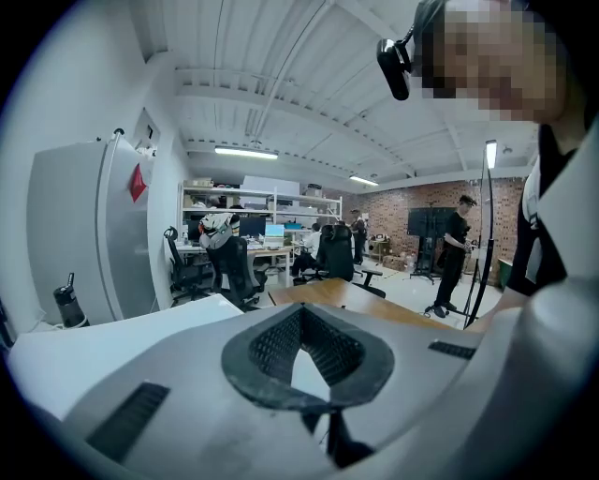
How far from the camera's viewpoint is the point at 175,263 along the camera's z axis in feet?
4.905

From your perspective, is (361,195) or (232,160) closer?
(232,160)

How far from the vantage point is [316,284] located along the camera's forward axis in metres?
1.014

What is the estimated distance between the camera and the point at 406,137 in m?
1.978

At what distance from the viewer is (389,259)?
3663 mm

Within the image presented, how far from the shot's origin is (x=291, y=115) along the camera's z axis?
66.42 inches

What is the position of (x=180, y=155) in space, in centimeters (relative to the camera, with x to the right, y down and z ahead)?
(-234.3, -154.7, 205.1)

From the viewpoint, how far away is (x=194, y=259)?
82.72 inches

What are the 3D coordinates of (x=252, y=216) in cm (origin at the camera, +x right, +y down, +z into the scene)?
(-107.1, -40.7, 305.5)

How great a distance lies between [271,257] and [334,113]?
2.942 m

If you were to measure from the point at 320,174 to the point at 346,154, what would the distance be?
42.80 inches

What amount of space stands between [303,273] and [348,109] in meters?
3.055

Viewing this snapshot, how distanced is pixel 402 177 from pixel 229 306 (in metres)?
5.223

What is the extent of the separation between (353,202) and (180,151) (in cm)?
548.7

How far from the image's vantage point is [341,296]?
83.5 centimetres

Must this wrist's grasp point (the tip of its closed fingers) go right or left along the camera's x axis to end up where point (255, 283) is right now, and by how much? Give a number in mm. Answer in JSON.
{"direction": "left", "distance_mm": 485}

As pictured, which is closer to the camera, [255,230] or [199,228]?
[199,228]

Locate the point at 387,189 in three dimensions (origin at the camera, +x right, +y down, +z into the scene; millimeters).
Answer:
(2883, -1476, 4159)

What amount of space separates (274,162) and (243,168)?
802 millimetres

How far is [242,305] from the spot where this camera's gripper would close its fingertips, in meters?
1.841

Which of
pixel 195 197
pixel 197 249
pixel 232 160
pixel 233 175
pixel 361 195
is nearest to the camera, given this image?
pixel 197 249

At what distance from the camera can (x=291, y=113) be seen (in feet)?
5.365

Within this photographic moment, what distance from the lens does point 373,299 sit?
0.784 m

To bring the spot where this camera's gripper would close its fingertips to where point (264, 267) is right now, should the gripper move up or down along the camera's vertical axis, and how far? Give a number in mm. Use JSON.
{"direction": "down", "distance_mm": 334}

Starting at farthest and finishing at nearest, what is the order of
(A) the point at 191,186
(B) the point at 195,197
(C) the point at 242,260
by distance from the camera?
1. (B) the point at 195,197
2. (A) the point at 191,186
3. (C) the point at 242,260

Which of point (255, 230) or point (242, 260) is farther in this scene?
point (255, 230)

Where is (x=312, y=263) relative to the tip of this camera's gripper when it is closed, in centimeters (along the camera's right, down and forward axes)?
(23.5, 54.7, 270.8)
